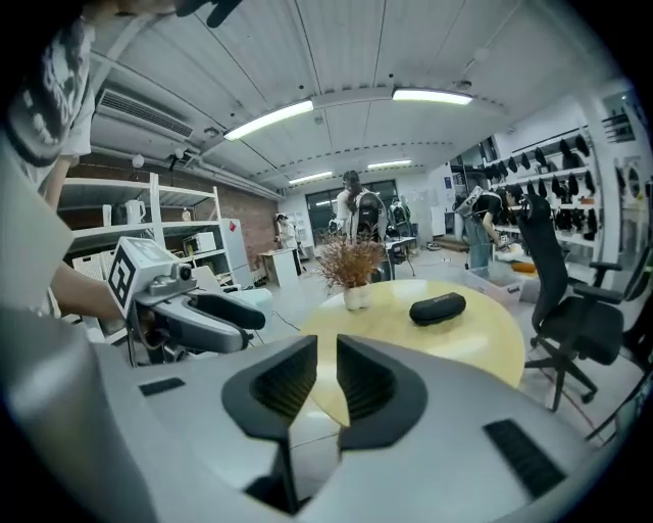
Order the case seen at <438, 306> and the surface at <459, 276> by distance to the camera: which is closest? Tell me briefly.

It's the case seen at <438, 306>.

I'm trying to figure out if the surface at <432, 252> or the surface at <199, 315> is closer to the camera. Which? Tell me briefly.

That's the surface at <199, 315>.

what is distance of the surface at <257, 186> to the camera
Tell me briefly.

It's 368 cm away.

